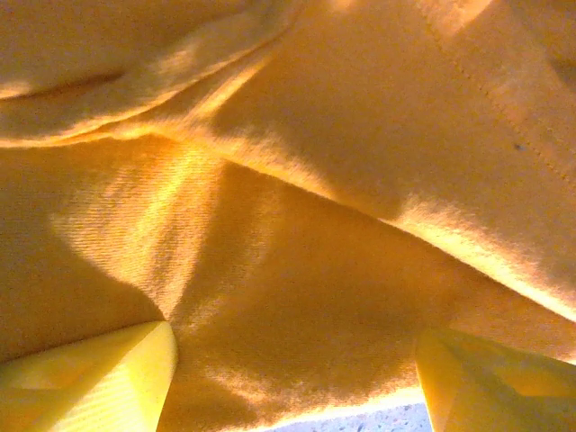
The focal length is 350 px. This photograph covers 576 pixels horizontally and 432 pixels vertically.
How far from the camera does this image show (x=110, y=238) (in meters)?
0.077

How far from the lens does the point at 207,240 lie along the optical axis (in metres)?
0.088

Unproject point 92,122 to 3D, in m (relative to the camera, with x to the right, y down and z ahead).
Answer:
(-0.041, -0.019, 0.072)

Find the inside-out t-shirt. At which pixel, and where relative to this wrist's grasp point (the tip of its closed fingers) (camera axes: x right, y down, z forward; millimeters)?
(297,225), offset (1, -32, 2)

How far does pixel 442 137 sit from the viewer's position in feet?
0.304

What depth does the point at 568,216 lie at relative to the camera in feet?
0.330

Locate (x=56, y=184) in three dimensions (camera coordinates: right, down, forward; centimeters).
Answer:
(-5.0, -0.7, 7.5)

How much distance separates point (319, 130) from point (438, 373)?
63mm

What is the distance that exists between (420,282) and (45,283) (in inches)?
3.78

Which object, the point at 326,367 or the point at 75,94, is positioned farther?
the point at 326,367

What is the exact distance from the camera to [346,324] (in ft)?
0.321

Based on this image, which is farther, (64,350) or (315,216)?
(315,216)

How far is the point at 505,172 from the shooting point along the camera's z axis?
0.317 feet

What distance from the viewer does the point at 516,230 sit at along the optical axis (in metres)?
0.096

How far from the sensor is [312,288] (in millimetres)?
97

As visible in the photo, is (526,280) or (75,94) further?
(526,280)

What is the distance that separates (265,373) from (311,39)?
0.085m
